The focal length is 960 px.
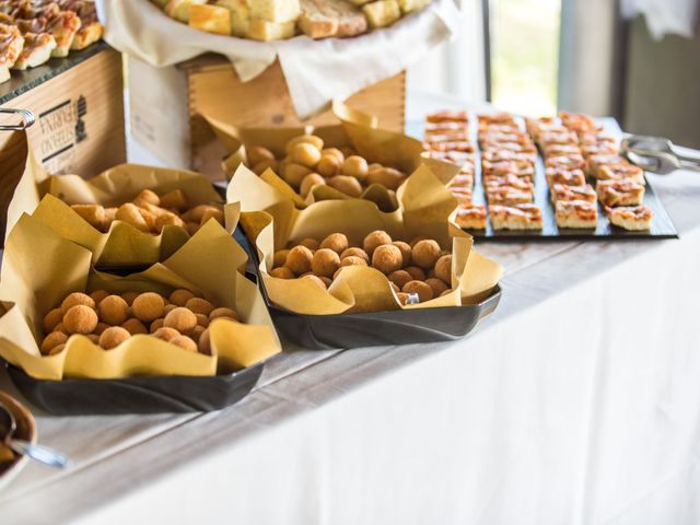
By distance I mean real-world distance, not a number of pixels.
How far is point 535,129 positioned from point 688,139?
5.10ft

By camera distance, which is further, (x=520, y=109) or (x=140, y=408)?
(x=520, y=109)

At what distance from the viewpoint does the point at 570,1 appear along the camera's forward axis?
3.25m

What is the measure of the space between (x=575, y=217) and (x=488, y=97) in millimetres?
2173

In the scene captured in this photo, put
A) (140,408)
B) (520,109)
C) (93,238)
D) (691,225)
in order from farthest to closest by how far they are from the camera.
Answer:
(520,109), (691,225), (93,238), (140,408)

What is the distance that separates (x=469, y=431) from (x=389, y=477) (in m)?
0.13

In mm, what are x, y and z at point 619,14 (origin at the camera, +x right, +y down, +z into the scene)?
(914, -840, 3248)

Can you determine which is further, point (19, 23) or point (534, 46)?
point (534, 46)

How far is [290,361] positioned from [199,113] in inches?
25.5

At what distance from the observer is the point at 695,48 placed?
3027 mm

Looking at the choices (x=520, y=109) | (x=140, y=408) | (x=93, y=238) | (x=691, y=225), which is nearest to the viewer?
(x=140, y=408)

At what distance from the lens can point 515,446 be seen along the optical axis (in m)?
1.21

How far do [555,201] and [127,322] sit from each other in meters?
0.74

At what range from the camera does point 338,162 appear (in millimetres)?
1458

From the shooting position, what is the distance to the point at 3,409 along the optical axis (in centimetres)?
87

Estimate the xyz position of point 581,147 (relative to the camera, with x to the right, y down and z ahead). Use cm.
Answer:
(41, -21, 172)

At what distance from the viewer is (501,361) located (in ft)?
3.79

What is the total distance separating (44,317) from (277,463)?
327 mm

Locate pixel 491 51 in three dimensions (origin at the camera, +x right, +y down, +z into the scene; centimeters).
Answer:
(54, -80, 364)

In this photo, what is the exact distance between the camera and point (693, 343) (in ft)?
4.65

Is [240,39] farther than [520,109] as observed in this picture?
No

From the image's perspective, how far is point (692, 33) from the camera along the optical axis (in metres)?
3.01

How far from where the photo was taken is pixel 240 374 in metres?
0.94
